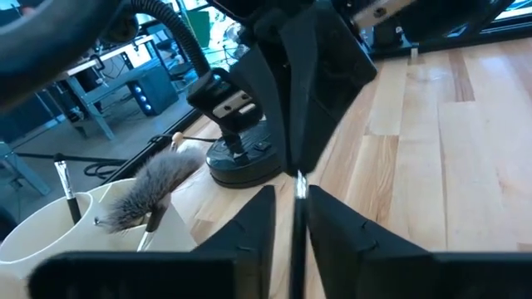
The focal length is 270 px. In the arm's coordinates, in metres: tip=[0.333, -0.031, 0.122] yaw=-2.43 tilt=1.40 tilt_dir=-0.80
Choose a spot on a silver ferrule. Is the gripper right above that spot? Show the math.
Silver ferrule: at (67, 186)
Going straight down, the gripper lands: below the picture
Gap right in the picture ≈ -0.172 m
Gap up in the picture ≈ 0.076 m
Picture right, in the arm's axes = (cos(yaw), sin(yaw)) = (cos(-2.43), sin(-2.43)) = (-0.757, -0.653)
Picture up, in the arm's axes = (-sin(yaw), cos(yaw)) = (0.653, -0.757)
Move = gap right × picture right + gap up × picture up = -0.172 × (-0.757, -0.653) + 0.076 × (0.653, -0.757) = (0.180, 0.055) m
Goal = tip + move = (0.333, -0.031) + (0.180, 0.055) = (0.513, 0.024) m
Distance to move = √(0.180² + 0.055²) = 0.188 m
Lined up (within 0.02 m)? 0.188 ≥ 0.02, so no
